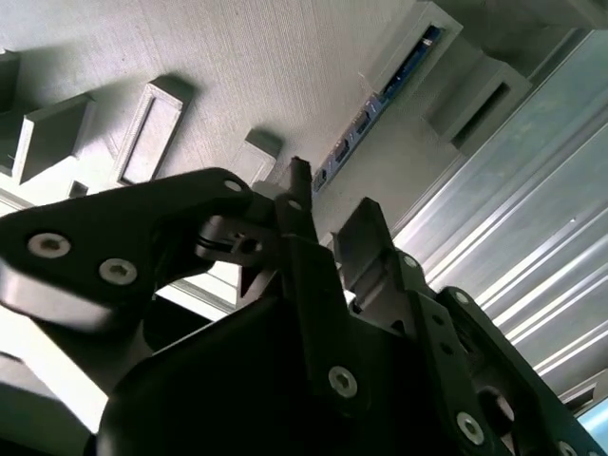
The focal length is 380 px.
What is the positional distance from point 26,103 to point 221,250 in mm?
146

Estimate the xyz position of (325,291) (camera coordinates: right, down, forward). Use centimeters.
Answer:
(0.5, 1.5, 8.7)

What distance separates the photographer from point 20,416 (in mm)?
1638

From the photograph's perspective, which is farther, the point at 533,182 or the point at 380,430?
the point at 533,182

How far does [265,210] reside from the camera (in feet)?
0.376

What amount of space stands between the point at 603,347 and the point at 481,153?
173 millimetres

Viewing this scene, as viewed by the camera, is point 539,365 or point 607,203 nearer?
point 607,203

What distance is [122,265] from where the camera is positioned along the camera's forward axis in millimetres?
72

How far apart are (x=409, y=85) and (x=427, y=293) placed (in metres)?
0.078

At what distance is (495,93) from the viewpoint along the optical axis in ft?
0.478

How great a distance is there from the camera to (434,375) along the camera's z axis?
0.077m

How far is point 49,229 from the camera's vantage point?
2.79 inches

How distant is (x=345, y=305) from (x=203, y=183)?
0.052 metres

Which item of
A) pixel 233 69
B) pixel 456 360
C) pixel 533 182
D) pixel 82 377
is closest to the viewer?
pixel 82 377

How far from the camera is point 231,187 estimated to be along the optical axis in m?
0.111

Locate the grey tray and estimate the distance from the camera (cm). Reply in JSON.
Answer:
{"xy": [238, 66], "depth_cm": 16.4}

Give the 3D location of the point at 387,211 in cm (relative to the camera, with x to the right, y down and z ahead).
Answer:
(4.5, -0.7, 20.0)

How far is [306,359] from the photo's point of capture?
6.8 centimetres
